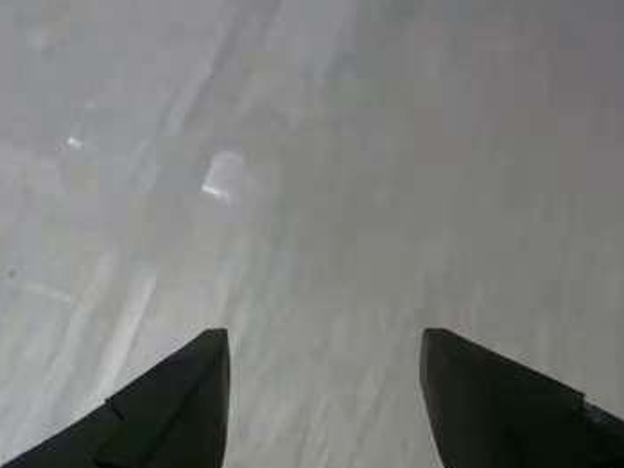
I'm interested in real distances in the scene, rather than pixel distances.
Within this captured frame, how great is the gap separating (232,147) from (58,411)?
135 millimetres

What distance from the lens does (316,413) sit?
0.223 metres

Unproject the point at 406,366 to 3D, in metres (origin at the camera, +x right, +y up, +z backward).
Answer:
(0.038, -0.055, -0.240)

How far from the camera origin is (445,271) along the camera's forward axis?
0.266m

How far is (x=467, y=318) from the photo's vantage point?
0.258m

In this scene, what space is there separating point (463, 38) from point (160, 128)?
0.182 m

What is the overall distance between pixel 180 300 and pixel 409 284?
0.329ft

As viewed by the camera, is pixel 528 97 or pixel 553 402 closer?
pixel 553 402

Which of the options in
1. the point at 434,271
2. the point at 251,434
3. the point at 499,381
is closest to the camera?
the point at 499,381

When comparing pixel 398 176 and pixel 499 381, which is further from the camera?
pixel 398 176

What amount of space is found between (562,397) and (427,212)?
204 millimetres

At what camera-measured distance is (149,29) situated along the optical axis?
0.287 m

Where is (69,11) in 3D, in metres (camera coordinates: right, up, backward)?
(-0.118, 0.108, -0.279)

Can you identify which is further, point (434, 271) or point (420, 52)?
point (420, 52)

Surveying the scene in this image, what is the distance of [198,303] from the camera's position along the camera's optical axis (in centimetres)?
23.1

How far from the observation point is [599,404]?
255mm

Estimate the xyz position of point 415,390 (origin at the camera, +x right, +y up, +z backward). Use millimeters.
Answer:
(42, -64, -237)

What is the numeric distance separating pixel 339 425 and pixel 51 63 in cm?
20.5

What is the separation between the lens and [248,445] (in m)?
0.211

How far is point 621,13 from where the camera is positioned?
383 mm

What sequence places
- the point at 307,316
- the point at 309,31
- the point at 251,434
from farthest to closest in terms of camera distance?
1. the point at 309,31
2. the point at 307,316
3. the point at 251,434

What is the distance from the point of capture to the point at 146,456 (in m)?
0.059

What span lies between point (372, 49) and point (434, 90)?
0.040m
